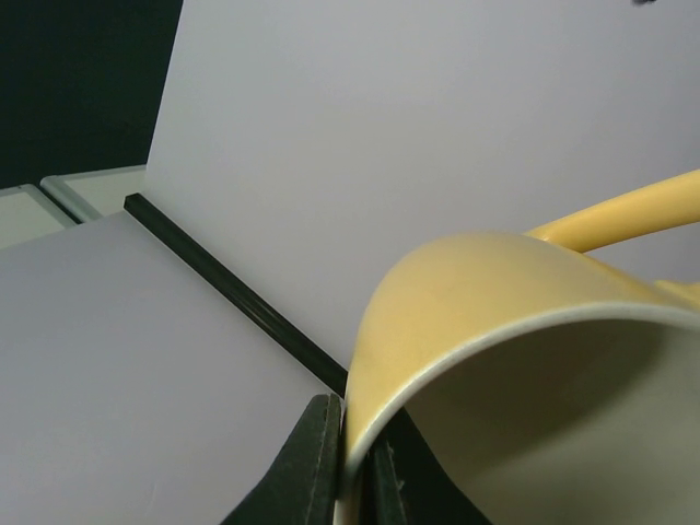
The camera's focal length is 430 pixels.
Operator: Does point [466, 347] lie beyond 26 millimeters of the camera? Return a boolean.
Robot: True
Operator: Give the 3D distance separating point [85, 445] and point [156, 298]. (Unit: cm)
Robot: Just about 24.6 centimeters.
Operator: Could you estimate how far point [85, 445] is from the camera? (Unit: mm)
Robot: About 491 millimeters from the camera.
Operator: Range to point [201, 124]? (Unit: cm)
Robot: That's 65.4 centimeters.
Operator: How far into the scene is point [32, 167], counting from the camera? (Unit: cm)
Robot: 98.0 centimeters.
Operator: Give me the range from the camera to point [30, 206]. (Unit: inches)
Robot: Approximately 32.6 inches.
